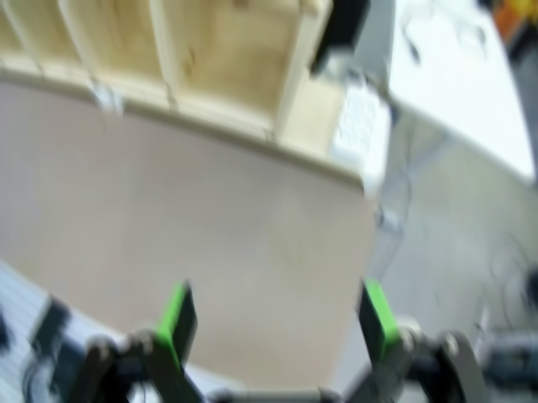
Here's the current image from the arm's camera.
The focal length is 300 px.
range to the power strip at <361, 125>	0.530 m
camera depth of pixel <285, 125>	0.549 m
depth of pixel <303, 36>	0.311 m
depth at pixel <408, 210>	1.638 m
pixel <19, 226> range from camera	0.459 m
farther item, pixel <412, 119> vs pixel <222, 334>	pixel <412, 119>
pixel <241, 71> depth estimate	0.556 m
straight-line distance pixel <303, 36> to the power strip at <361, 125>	0.259 m
